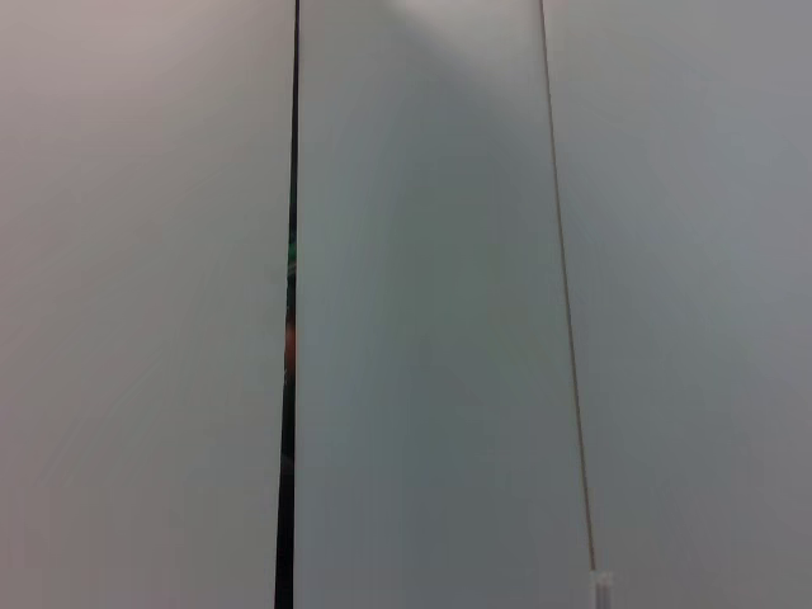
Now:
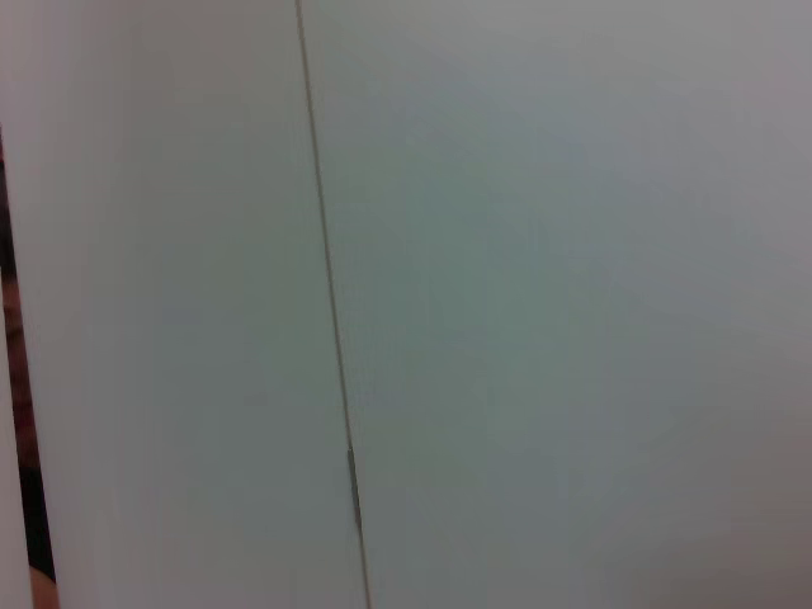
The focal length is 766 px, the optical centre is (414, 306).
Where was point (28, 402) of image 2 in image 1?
[288, 586]
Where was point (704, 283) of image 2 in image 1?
out of view
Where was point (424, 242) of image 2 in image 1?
[685, 482]
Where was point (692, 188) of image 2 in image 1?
out of view
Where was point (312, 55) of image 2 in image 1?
[578, 305]
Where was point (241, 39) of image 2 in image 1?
[513, 289]
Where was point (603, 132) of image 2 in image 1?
out of view
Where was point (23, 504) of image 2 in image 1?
out of view
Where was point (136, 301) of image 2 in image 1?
[398, 503]
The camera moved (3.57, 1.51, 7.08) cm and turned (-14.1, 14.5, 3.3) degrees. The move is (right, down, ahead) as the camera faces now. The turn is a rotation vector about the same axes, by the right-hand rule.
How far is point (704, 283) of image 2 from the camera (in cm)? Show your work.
Match in image 1: out of view, so can't triangulate
Depth by eye: about 33.5 cm
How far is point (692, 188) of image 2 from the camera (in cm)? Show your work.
Match in image 1: out of view, so can't triangulate
Depth by eye: about 33.6 cm
